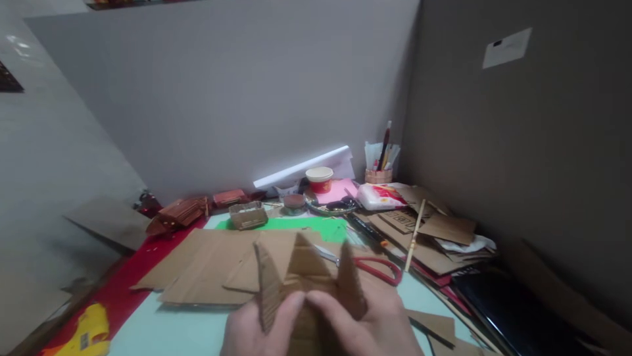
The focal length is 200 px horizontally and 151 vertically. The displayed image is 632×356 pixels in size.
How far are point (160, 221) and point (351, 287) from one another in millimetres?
516

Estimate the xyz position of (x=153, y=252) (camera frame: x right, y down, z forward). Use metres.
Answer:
(-0.366, 0.224, 0.435)

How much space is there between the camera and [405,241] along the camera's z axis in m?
0.380

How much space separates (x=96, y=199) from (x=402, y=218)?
5.557 feet

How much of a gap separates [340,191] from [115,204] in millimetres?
1537

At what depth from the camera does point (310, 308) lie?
194 millimetres

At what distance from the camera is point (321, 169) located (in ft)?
1.858

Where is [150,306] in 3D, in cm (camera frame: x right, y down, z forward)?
(-26.7, 27.5, 30.6)

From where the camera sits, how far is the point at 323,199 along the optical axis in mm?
565

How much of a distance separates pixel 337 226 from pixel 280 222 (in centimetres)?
14.7

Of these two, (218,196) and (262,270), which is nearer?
(262,270)

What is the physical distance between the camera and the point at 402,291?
1.019 ft

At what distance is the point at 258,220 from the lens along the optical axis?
0.503 m

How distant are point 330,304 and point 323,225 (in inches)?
12.03

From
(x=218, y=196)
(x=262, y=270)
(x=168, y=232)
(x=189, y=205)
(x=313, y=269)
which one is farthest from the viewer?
(x=218, y=196)

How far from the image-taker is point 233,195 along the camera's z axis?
22.98 inches

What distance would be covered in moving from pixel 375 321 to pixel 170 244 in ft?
1.631

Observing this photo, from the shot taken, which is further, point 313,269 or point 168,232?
point 168,232

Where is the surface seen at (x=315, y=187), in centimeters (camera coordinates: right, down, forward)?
(-0.4, 3.4, 57.9)

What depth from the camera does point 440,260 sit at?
0.333 meters

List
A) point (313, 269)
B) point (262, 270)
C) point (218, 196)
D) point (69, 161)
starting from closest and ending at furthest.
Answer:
point (262, 270) < point (313, 269) < point (218, 196) < point (69, 161)

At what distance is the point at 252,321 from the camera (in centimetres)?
16.7

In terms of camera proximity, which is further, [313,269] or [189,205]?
[189,205]
